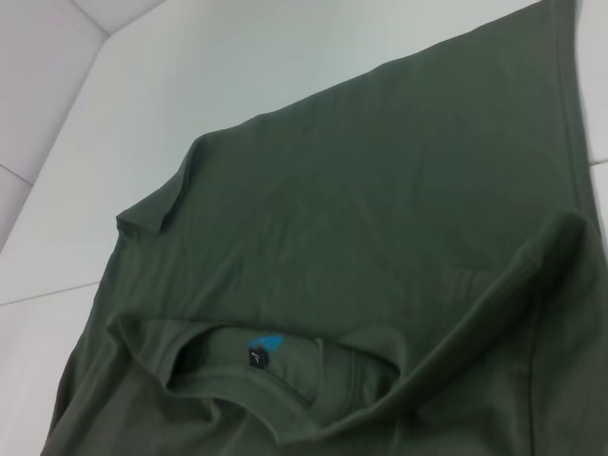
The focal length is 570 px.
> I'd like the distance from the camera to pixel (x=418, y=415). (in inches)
13.7
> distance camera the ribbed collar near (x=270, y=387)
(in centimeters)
42.9
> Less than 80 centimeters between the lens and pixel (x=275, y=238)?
yes
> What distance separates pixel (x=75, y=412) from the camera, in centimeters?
54.0
